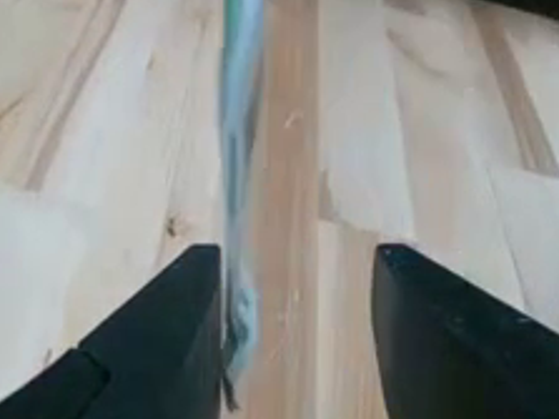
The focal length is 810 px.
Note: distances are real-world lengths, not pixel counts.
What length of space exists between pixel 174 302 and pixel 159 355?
0.043 ft

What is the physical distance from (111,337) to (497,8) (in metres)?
0.547

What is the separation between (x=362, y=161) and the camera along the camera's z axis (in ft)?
1.250

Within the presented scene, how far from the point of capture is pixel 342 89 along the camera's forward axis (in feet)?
1.403

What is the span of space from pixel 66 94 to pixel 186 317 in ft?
0.960

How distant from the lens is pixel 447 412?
83 mm

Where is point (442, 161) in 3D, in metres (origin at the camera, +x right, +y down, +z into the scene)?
(0.079, -0.024, 0.401)

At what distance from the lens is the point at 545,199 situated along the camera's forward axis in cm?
40.0

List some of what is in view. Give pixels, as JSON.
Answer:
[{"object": "pale-green wrapped strip", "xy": [236, 116]}]

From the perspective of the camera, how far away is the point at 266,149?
14.44 inches

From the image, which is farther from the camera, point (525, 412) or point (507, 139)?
point (507, 139)

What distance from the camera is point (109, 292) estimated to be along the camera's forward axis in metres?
0.277

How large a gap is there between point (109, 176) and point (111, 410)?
0.266 metres

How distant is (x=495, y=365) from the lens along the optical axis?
2.91 inches

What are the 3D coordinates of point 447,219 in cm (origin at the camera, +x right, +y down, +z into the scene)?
(7.3, 0.4, 36.5)

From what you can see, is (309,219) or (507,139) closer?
(309,219)

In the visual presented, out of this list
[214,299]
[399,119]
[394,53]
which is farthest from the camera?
[394,53]

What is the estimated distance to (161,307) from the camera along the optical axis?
85mm
